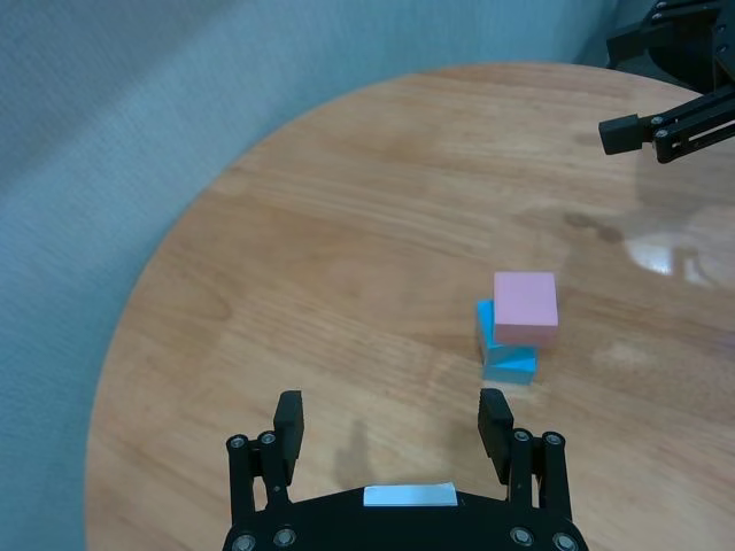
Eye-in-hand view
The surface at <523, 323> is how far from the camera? The depth is 0.231 m.
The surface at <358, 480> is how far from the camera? The depth is 0.291 m.
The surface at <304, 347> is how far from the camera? The depth is 0.345 m.
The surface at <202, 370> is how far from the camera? The depth is 0.354 m.
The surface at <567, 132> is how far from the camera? The depth is 0.388 m.
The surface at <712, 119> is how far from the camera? The depth is 0.211 m.
